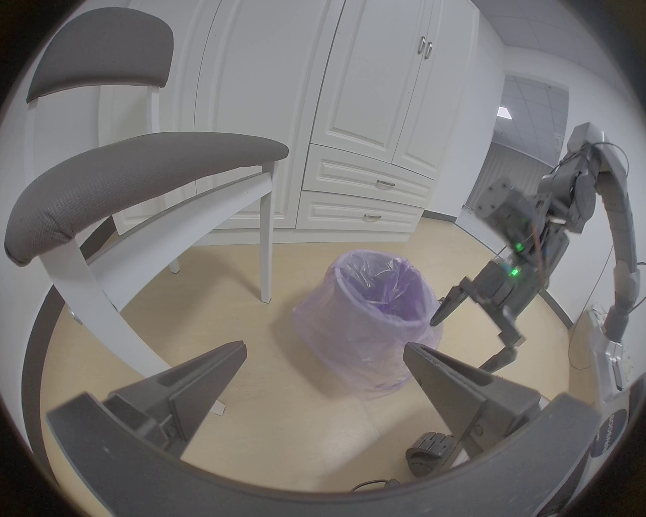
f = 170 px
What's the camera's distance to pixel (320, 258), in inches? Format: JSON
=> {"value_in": 31}
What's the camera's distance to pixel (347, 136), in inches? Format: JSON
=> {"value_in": 23}
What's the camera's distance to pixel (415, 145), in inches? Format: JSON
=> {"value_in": 27}
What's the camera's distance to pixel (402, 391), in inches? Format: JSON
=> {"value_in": 15}
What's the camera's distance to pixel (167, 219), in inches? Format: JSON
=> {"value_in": 4}
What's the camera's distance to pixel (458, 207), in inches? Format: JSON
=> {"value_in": 79}
